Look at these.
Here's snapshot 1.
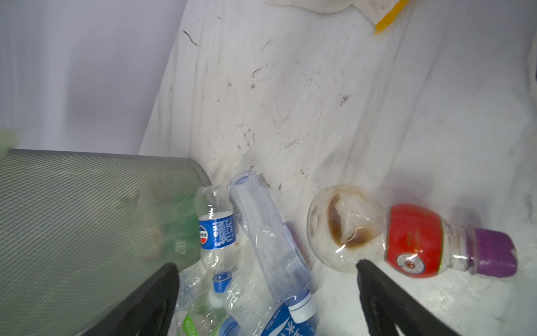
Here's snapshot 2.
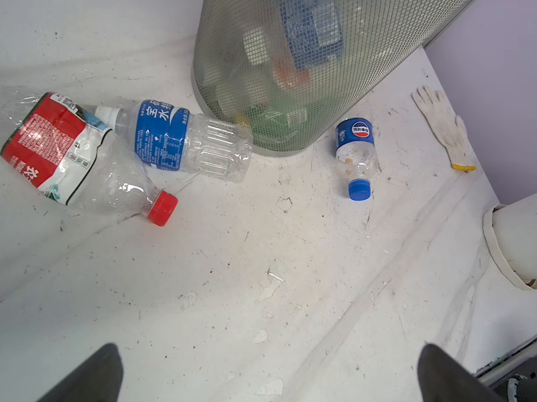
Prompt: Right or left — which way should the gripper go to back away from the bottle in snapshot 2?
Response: Left

